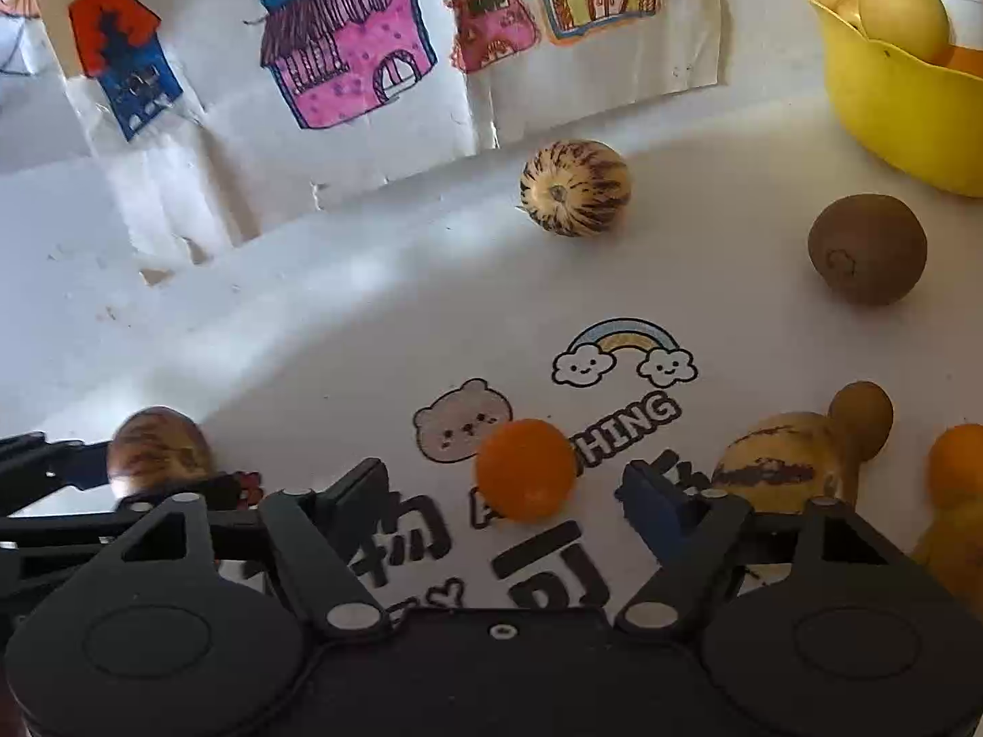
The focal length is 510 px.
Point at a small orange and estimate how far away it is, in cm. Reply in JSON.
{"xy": [526, 463], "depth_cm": 15.7}
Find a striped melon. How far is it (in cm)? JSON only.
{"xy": [575, 185], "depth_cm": 22.2}
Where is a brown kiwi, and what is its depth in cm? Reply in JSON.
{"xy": [869, 246], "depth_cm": 17.1}
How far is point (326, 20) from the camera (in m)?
0.18
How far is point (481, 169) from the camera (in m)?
0.27
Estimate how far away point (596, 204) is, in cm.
22.2
